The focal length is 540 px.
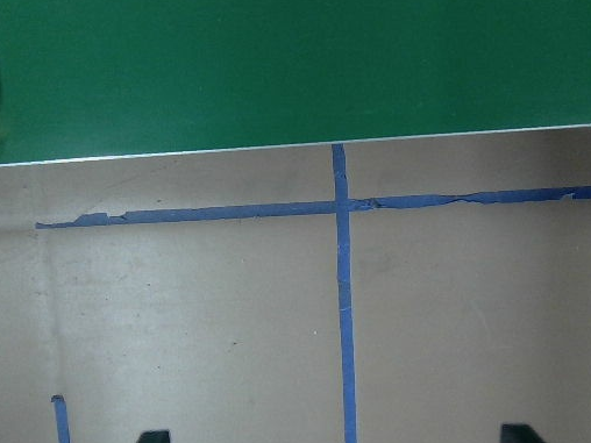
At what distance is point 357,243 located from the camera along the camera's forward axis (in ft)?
1.432

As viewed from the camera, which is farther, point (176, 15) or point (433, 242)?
point (433, 242)

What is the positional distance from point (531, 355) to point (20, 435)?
17.36 inches

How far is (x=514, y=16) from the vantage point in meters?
0.347

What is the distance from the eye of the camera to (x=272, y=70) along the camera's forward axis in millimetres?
354

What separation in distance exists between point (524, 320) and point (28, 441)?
0.434m

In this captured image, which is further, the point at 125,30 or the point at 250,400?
the point at 250,400

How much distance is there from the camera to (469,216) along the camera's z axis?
1.417ft

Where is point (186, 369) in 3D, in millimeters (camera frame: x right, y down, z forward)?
(-92, 125, 451)

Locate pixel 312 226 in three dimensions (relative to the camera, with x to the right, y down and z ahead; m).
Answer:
(0.014, 0.004, 0.436)

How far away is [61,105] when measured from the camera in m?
0.361

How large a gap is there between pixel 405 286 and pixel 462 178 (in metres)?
0.097

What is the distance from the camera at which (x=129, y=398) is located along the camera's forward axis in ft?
1.490

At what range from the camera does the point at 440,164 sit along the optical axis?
0.428 meters

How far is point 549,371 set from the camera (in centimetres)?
44.4

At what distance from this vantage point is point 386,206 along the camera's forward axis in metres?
0.433

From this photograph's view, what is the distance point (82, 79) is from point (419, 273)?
28.8cm

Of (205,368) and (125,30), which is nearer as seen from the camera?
(125,30)

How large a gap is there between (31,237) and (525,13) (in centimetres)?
40.0

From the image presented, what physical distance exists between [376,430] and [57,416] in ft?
0.901

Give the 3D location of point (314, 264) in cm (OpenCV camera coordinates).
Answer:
(1.6, 3.5, 43.9)
